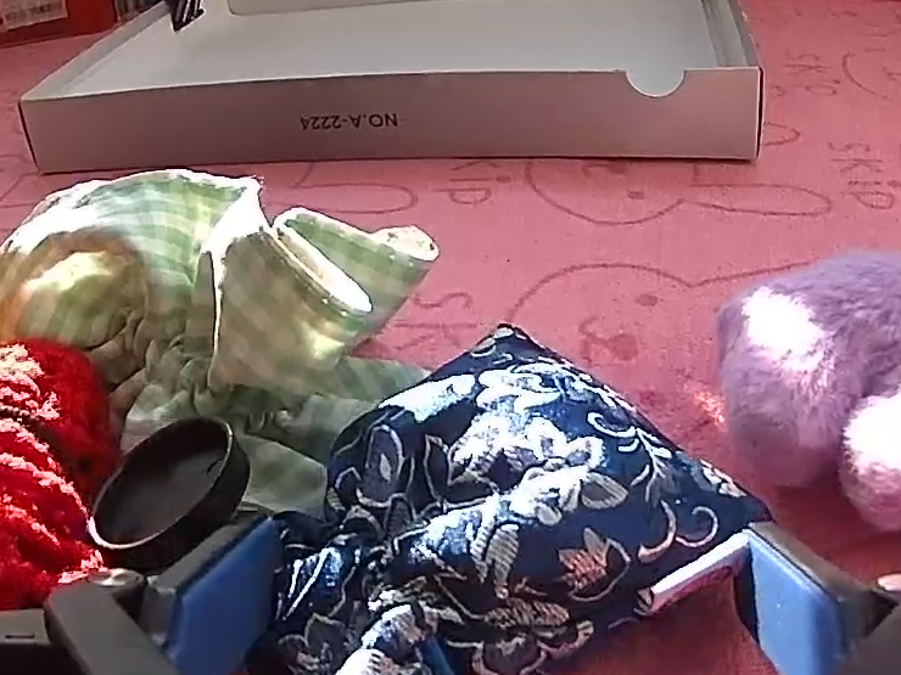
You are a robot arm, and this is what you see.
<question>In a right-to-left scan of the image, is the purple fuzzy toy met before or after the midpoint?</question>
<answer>before</answer>
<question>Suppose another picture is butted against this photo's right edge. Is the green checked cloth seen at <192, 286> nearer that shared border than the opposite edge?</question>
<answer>no</answer>
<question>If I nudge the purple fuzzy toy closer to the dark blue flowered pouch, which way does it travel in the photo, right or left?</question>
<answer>left</answer>
